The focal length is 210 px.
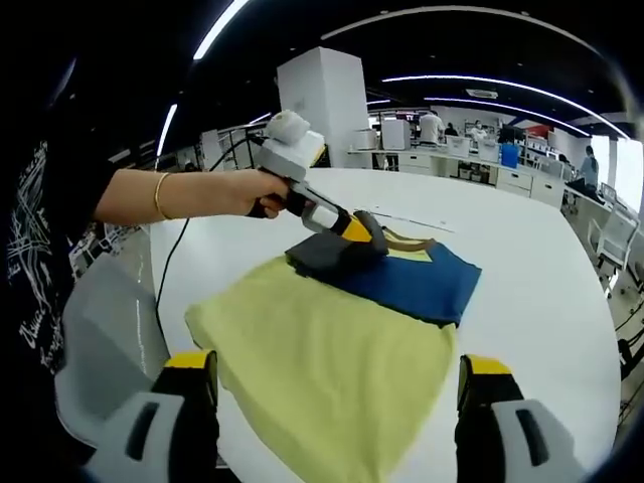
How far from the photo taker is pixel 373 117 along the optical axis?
197.05 inches

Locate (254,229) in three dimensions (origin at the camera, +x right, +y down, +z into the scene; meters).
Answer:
(-0.231, -0.079, 0.581)

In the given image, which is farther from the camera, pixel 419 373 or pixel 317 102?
pixel 317 102

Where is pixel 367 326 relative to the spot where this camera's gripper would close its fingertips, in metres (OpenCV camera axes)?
(0.032, 0.032, 0.126)

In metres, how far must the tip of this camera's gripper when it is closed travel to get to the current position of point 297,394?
0.113

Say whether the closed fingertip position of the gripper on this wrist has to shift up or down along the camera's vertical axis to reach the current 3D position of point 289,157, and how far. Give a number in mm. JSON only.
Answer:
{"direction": "up", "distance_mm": 166}

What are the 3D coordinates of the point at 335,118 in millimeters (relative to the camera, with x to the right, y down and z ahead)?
(27, -1922, 2471)

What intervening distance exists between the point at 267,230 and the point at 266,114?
20.253ft

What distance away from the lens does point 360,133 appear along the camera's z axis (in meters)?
2.340

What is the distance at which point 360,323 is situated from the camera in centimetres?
25.9

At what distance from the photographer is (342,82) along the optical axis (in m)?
2.319

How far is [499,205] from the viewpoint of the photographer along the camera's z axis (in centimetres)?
56.1

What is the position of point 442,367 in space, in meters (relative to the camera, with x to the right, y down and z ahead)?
(0.118, 0.120, 0.186)

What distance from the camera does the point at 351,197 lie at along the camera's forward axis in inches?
28.48

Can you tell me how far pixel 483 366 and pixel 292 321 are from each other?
23.9 cm

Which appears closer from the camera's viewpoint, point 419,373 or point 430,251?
point 419,373

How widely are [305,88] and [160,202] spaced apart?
3209 mm

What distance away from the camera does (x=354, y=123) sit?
2726mm

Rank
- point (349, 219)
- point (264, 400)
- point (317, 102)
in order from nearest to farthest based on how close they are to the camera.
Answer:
point (264, 400) → point (349, 219) → point (317, 102)

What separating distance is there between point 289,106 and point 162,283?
3.307 meters

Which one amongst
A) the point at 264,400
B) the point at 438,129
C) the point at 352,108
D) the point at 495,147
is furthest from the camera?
the point at 438,129

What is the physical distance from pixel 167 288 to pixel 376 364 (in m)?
0.463

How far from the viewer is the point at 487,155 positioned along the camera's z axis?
63.40 inches

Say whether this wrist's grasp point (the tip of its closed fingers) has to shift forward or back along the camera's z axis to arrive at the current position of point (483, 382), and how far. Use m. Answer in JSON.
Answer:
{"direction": "back", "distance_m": 0.063}

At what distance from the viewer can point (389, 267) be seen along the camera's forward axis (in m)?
0.349

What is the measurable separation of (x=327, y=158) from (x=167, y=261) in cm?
260.0

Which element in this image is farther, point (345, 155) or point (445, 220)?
point (345, 155)
